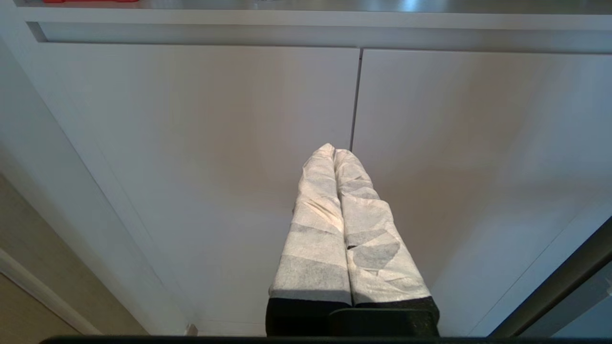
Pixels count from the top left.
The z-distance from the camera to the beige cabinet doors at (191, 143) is 21 inches.
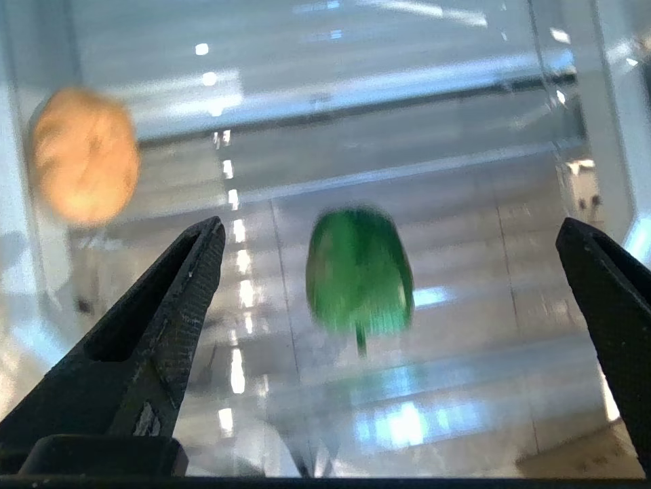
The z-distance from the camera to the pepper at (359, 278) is 10 inches.
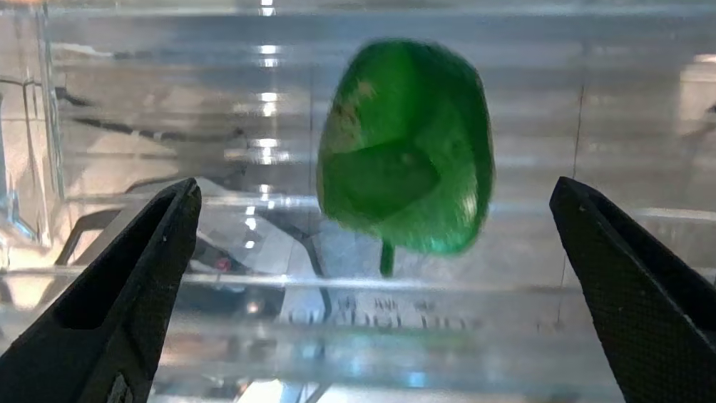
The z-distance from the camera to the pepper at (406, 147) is 6 inches.
